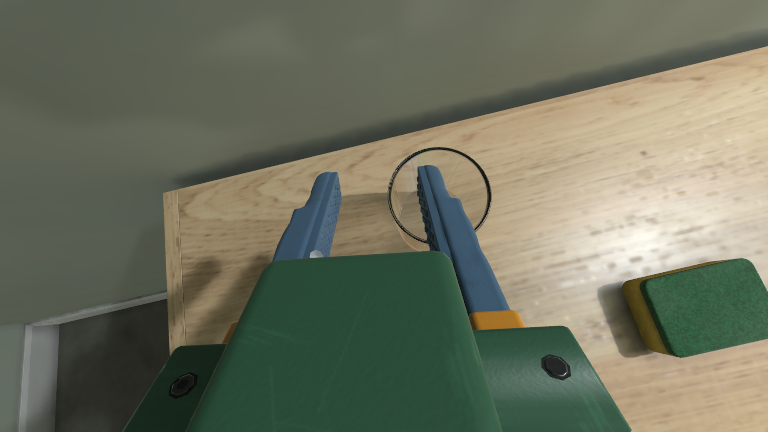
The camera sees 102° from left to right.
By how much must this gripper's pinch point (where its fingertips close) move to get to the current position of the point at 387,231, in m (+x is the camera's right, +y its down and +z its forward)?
(0.007, 0.034, 0.163)

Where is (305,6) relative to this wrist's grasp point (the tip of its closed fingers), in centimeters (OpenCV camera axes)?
(-4.9, -12.1, 3.8)

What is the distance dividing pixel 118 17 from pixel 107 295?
106.4cm

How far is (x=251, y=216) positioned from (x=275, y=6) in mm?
213

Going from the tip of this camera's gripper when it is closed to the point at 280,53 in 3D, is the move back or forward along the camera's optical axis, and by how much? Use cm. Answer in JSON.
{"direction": "forward", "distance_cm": 6.9}

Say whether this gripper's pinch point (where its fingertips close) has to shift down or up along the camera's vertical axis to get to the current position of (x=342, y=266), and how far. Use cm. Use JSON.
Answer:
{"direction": "down", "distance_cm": 2.6}

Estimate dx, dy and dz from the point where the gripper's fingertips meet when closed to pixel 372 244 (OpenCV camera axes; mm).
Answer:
(-9, 48, 160)

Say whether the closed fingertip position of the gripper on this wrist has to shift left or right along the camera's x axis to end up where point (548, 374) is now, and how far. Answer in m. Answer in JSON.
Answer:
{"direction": "right", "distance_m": 0.031}

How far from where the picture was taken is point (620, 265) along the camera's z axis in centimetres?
30.4

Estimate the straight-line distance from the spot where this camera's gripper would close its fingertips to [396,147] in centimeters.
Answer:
19.6

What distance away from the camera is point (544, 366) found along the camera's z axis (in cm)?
5.5

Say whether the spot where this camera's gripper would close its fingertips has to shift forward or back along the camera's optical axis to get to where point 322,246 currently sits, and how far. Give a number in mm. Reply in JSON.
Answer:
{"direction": "back", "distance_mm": 52}

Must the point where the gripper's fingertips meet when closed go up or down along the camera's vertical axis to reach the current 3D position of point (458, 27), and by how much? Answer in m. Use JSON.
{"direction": "up", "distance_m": 0.134}

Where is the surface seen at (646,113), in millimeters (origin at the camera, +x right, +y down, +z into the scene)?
(287, -112, 340)

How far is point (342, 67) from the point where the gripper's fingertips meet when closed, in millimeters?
149

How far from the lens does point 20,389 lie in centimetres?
101.0

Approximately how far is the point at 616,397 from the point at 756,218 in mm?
226

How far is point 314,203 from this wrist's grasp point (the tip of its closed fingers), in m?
0.045

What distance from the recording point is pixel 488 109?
0.386 meters

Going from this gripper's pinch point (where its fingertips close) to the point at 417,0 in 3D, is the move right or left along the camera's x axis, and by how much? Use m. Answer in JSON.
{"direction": "right", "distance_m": 0.027}
